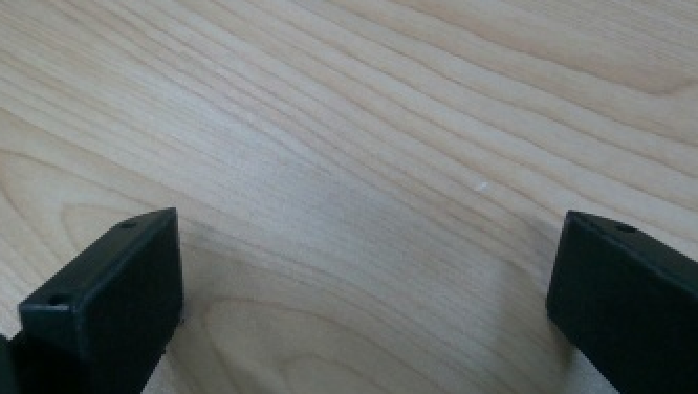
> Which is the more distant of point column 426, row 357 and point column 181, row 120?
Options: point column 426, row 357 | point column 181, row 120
point column 181, row 120
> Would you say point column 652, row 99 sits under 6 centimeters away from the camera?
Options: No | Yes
No
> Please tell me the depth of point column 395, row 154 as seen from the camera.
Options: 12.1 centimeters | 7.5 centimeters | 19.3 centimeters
12.1 centimeters
